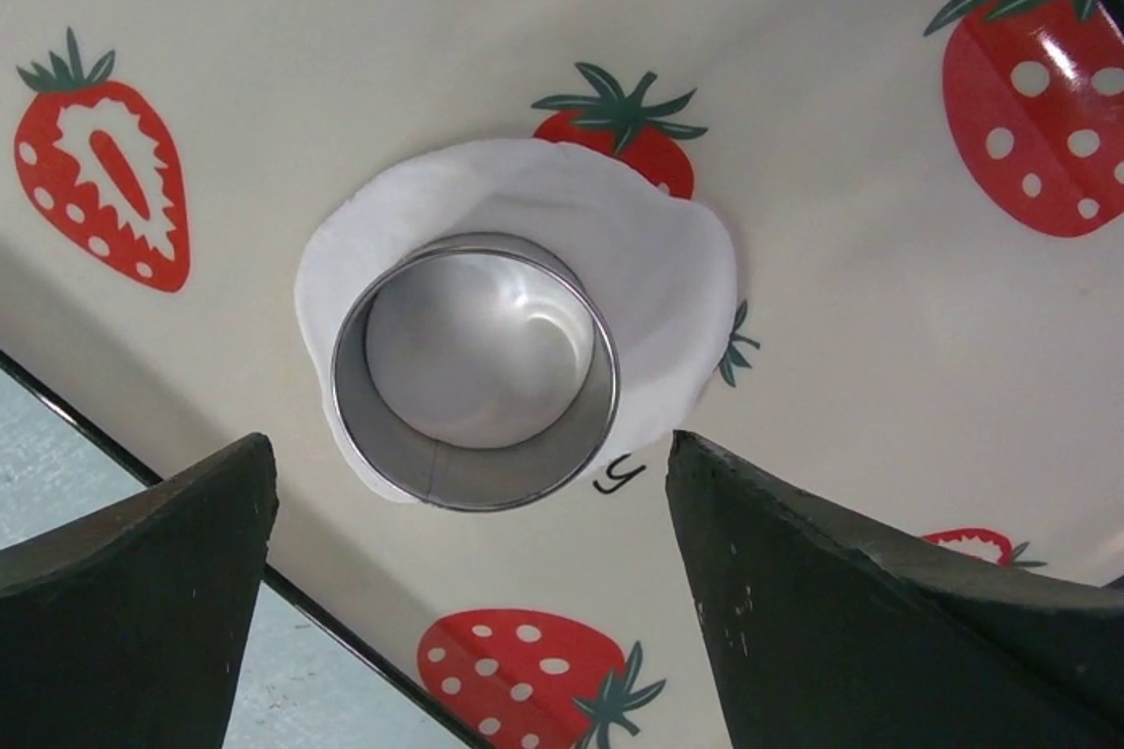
(1) The small silvery round cup @ (474, 382) width?
Solution: 0.077 m
(2) what depth is the small silvery round cup @ (474, 382) at
Solution: 0.205 m
